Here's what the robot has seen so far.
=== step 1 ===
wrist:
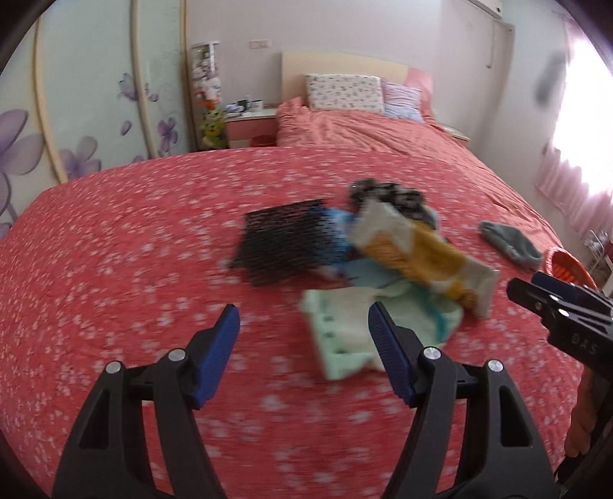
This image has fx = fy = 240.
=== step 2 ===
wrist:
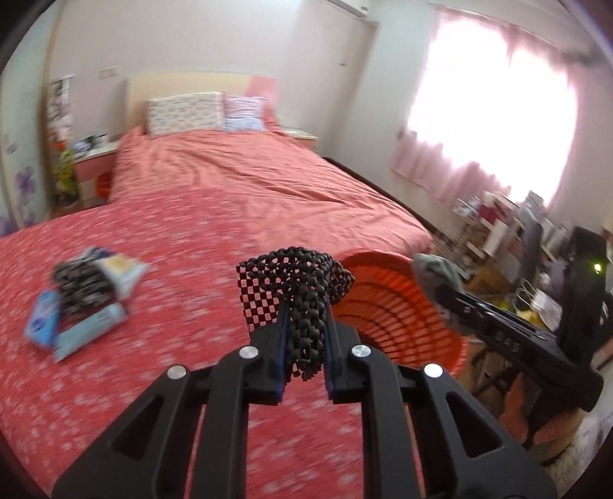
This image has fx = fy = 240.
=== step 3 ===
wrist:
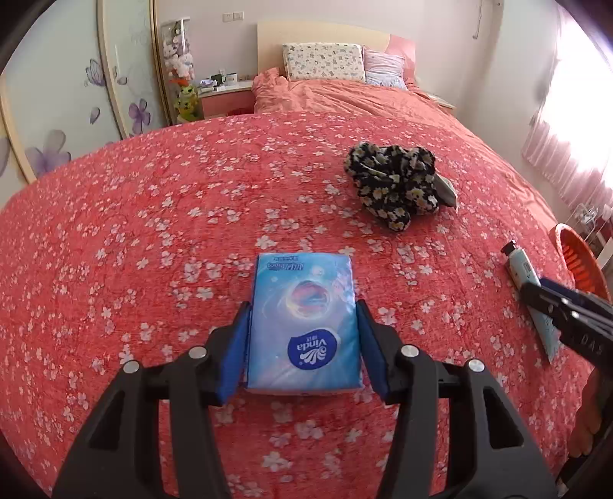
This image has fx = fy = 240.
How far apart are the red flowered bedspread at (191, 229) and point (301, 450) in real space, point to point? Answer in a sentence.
Between the red flowered bedspread at (191, 229) and point (301, 450), the distance is 0.160 meters.
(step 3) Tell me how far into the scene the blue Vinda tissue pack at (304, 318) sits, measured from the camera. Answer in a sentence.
The blue Vinda tissue pack at (304, 318) lies at roughly 0.103 meters from the camera.
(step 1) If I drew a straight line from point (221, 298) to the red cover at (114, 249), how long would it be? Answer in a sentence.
A string stretched from point (221, 298) to the red cover at (114, 249) would measure 0.159 meters.
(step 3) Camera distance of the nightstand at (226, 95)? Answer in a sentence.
The camera's distance to the nightstand at (226, 95) comes out to 1.385 meters.
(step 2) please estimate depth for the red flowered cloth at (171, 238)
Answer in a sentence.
Seen from the camera, the red flowered cloth at (171, 238) lies at a depth of 0.310 meters.
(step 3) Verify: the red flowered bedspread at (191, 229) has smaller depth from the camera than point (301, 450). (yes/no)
No.
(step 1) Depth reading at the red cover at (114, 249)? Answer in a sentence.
The photo places the red cover at (114, 249) at a depth of 0.206 meters.
